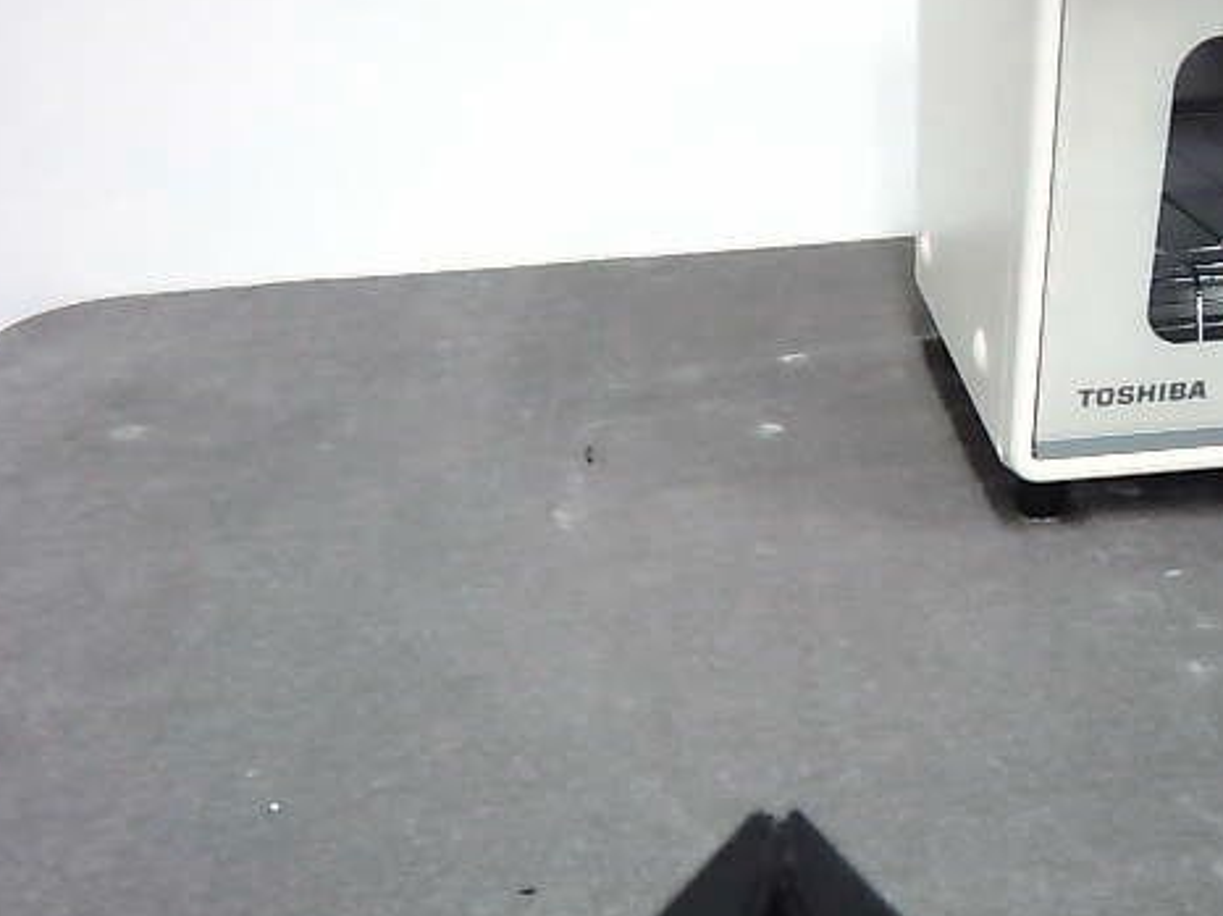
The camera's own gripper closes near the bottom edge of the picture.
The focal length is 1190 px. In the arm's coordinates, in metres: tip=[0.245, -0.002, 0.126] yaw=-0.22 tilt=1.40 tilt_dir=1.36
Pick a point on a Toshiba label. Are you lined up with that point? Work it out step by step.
Toshiba label: at (1142, 397)
Spot straight below the gripper: below the image
Offset right in the image ≈ 0.113 m
Offset up in the image ≈ 0.273 m
Image right, in the arm's axes = (cos(yaw), sin(yaw)) = (cos(-0.22), sin(-0.22)) = (0.976, -0.218)
Image up, in the arm's axes = (-sin(yaw), cos(yaw)) = (0.218, 0.976)
Move = offset right * image right + offset up * image up = 0.113 * (0.976, -0.218) + 0.273 * (0.218, 0.976) = (0.170, 0.242) m
New position = tip + move = (0.245, -0.002) + (0.170, 0.242) = (0.415, 0.240) m
Length of the move = sqrt(0.170^2 + 0.242^2) = 0.296 m
Lined up (within 0.02 m)? 0.296 >= 0.02, so no
